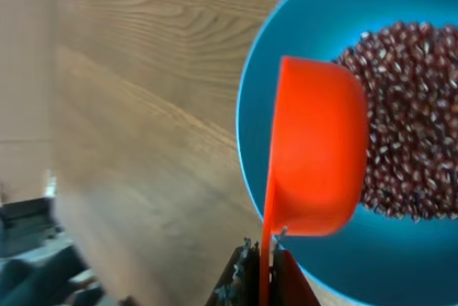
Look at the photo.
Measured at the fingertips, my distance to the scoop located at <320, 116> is 0.04 meters.
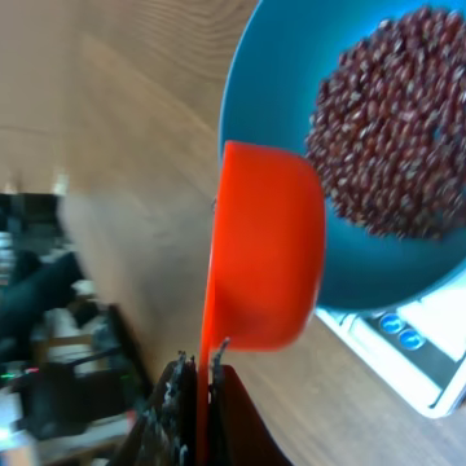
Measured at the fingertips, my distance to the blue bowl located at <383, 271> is 0.15 meters.
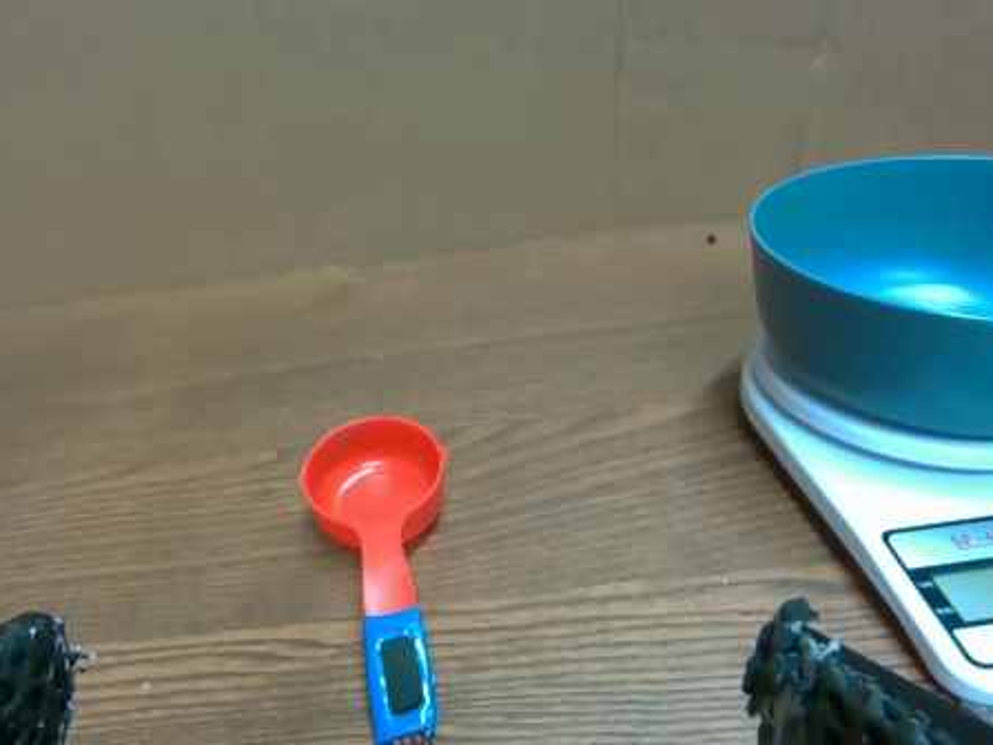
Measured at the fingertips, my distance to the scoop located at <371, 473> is 0.25 meters.
